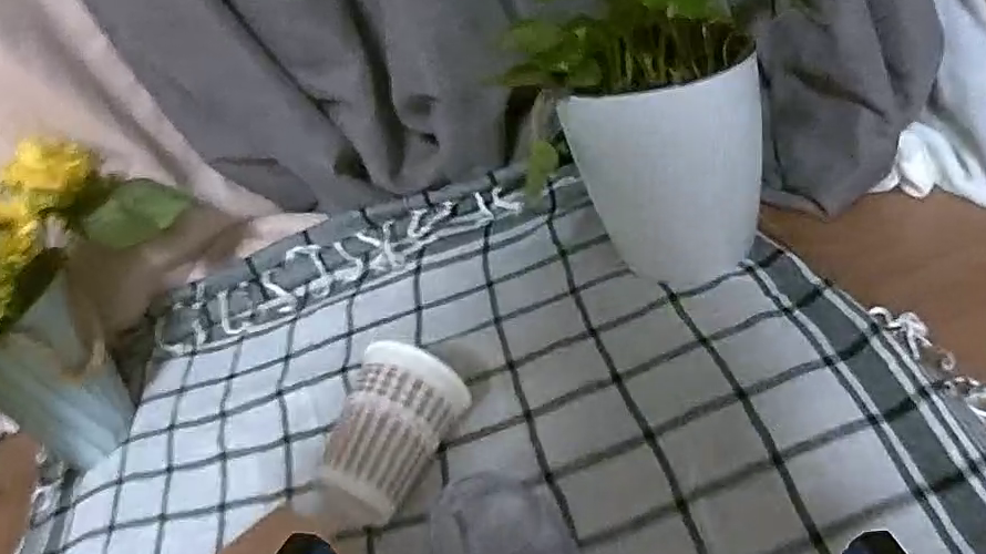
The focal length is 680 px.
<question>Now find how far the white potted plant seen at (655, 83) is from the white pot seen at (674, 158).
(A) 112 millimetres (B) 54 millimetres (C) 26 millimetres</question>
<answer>(B) 54 millimetres</answer>
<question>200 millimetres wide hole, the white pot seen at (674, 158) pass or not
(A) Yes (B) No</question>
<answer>(A) Yes</answer>
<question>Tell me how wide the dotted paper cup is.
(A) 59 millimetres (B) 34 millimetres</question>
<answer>(A) 59 millimetres</answer>
